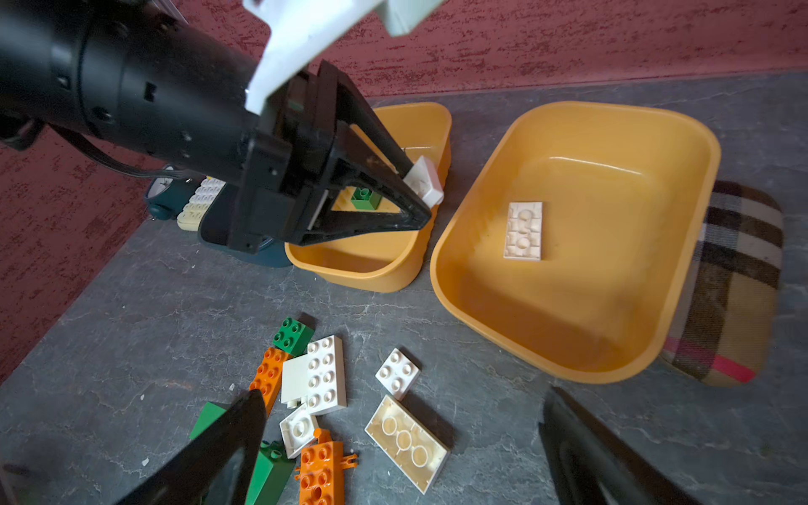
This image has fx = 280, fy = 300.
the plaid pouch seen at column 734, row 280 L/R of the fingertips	Right.
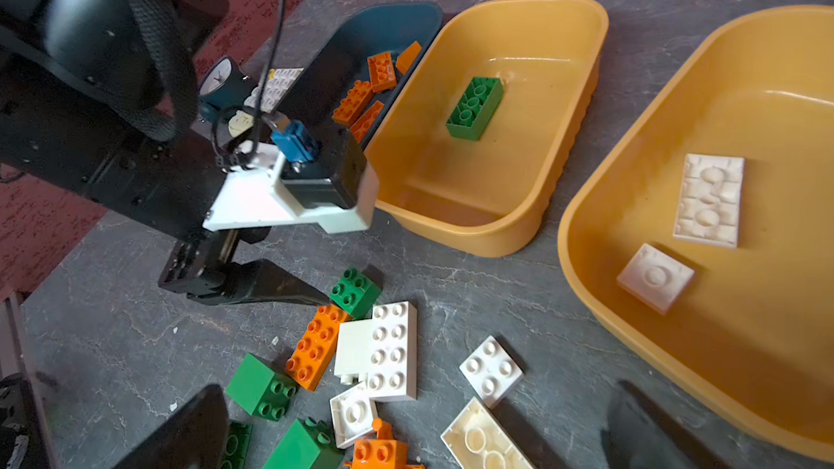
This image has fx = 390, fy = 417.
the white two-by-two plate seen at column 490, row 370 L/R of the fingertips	Right.
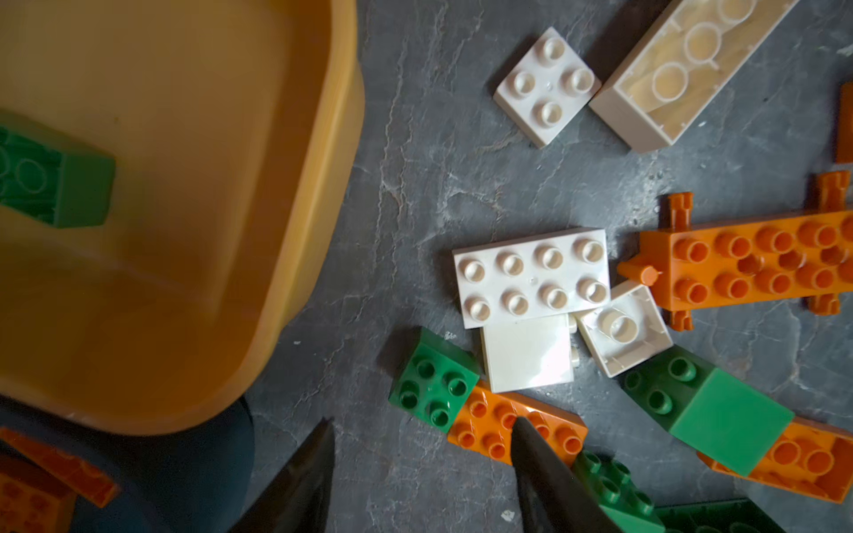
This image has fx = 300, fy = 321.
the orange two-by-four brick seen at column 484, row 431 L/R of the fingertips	Right.
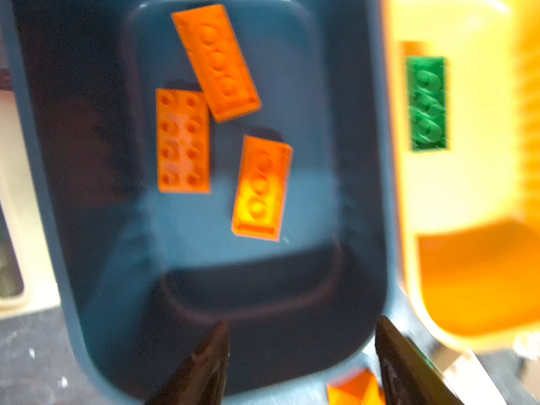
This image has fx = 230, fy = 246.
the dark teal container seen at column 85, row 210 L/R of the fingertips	Left.
